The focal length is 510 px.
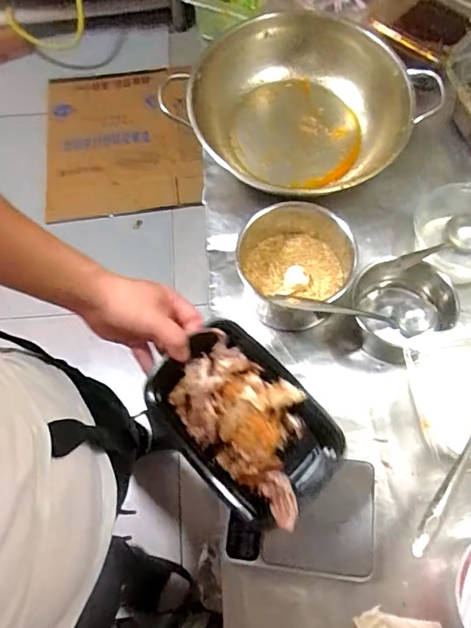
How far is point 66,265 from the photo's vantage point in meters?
0.504

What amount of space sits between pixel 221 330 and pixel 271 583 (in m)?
0.312

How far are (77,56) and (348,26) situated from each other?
4.638 feet

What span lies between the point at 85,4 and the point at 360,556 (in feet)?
6.841

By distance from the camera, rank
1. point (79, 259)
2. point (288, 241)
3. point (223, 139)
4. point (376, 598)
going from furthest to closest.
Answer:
point (223, 139) → point (288, 241) → point (376, 598) → point (79, 259)

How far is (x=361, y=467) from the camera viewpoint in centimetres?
60.6

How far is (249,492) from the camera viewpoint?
563 millimetres

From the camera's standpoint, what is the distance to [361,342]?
707 millimetres

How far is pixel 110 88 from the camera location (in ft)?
6.228

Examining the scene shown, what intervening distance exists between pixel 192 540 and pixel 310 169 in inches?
39.13

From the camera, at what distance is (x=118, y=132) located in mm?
1841

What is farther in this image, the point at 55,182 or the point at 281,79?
the point at 55,182

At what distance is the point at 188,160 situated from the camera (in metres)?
1.707

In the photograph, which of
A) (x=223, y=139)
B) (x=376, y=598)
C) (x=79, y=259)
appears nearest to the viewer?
(x=79, y=259)

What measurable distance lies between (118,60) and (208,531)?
5.324 feet

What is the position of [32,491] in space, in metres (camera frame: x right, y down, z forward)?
(-0.148, 0.130, 0.372)

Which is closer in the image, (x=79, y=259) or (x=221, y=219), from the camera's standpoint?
(x=79, y=259)

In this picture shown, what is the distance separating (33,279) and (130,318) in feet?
0.340

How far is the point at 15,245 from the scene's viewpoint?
0.481m

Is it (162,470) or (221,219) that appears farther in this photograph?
(162,470)

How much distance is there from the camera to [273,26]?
81.1cm

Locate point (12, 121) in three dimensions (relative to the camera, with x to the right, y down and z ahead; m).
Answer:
(-0.939, -0.810, 2.142)

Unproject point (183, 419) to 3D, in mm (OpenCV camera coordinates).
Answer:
(-57, 115, 558)
